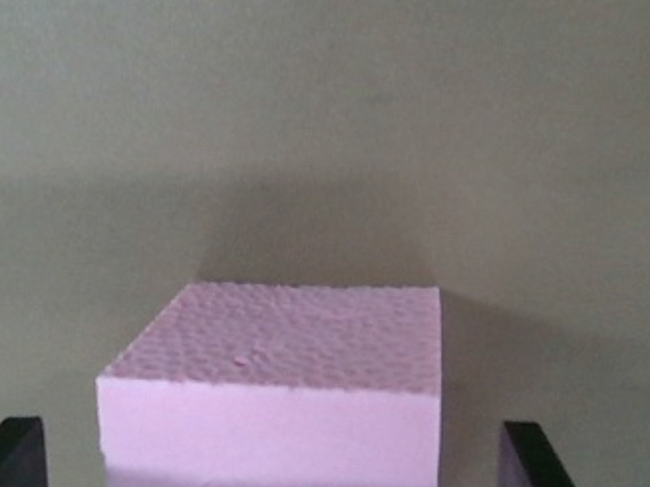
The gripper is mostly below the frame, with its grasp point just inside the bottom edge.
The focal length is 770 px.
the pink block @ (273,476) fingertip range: 4 cm
